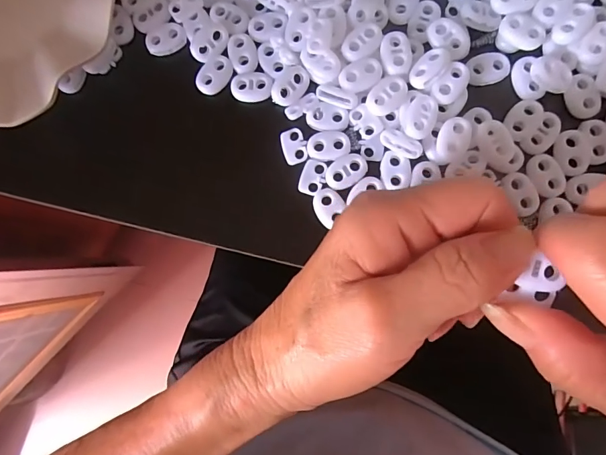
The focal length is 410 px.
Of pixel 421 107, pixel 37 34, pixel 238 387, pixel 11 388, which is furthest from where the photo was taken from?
pixel 11 388

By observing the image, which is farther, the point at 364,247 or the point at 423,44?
the point at 423,44

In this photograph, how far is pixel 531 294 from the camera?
0.144 m

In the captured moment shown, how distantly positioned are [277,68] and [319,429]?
0.714ft

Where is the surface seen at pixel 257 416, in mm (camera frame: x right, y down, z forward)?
(-18, 73, 160)

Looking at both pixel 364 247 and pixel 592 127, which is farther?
pixel 592 127

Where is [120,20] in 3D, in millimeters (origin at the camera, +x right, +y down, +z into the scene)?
(-102, -115, 229)

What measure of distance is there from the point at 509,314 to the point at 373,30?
0.152 m

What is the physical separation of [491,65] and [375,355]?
0.546 feet

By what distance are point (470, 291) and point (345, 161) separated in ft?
0.351

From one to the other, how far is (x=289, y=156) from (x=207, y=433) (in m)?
0.136

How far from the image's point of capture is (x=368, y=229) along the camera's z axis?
139 millimetres

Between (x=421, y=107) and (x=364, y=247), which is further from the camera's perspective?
(x=421, y=107)

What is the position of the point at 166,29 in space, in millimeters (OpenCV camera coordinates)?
(-75, -108, 226)

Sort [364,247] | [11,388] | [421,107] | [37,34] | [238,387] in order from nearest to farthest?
[364,247], [238,387], [421,107], [37,34], [11,388]

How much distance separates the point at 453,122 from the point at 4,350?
811 mm

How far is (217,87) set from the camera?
0.737 feet

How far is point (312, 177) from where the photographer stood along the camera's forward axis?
0.216m

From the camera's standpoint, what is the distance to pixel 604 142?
0.667 ft

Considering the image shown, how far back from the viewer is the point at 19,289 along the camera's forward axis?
60.7 centimetres

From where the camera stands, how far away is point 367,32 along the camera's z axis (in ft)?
0.691

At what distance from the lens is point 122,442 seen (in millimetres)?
177

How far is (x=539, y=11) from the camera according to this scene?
0.207 meters
